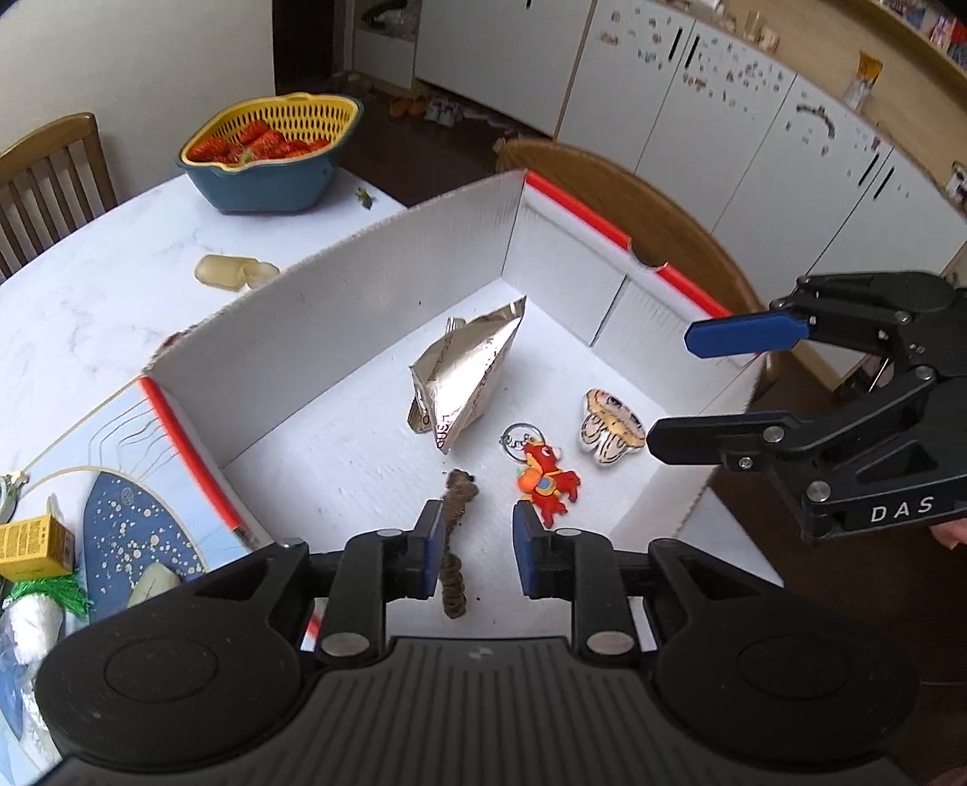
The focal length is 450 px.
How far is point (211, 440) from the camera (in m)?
0.232
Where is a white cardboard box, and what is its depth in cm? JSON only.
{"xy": [294, 389], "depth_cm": 26.9}
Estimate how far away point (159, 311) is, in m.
0.314
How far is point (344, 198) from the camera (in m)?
0.422
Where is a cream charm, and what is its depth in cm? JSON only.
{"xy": [612, 432], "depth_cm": 28.3}
